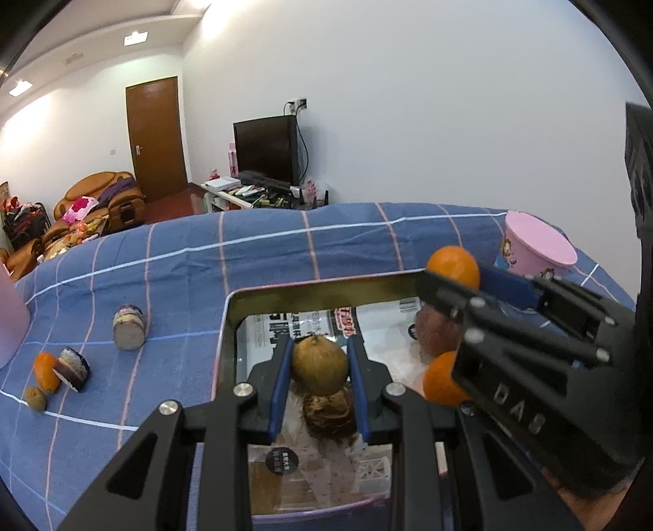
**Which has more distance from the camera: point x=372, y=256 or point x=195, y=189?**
point x=195, y=189

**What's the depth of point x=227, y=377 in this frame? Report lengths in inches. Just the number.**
5.4

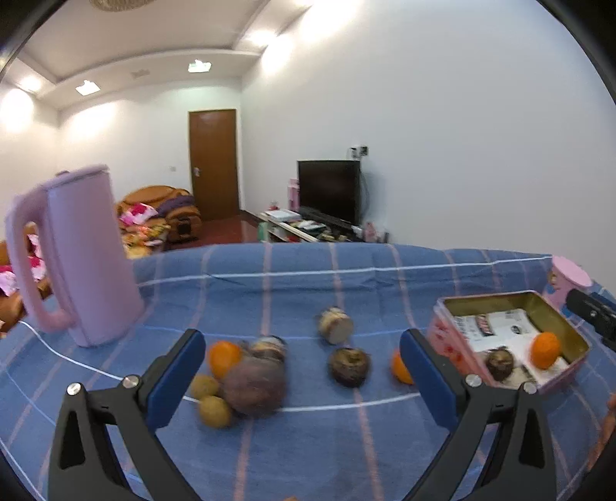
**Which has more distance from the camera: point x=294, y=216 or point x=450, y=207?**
point x=294, y=216

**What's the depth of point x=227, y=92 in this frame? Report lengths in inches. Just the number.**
131.3

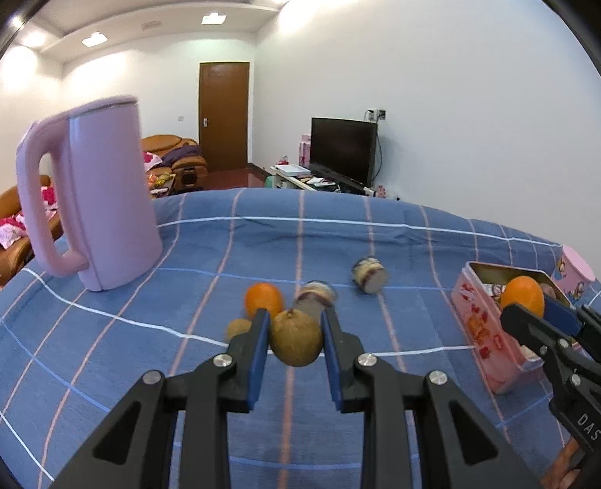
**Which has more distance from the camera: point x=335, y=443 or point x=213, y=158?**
point x=213, y=158

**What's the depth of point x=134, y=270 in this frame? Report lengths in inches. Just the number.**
9.2

